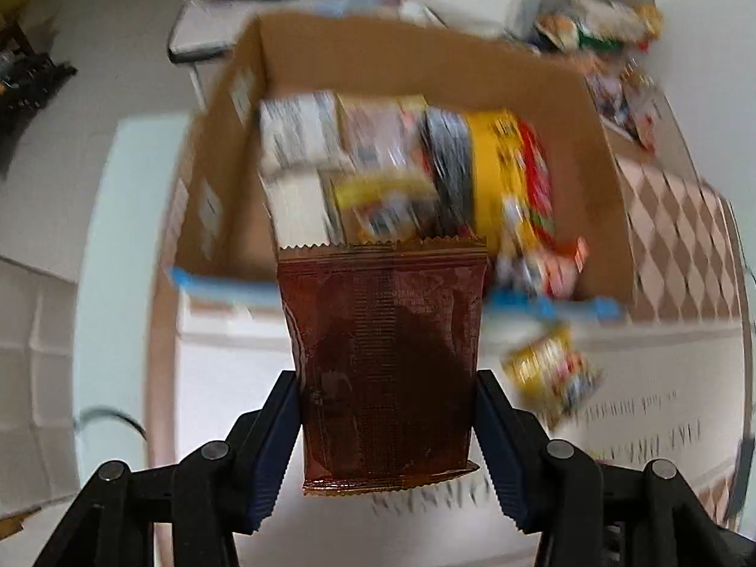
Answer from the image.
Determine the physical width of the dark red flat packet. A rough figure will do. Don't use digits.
Five centimetres

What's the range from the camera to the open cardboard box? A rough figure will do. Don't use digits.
Thirty centimetres

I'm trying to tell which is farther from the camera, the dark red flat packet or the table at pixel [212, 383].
The table

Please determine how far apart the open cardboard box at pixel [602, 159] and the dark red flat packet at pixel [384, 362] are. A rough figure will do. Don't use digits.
Thirty-two centimetres

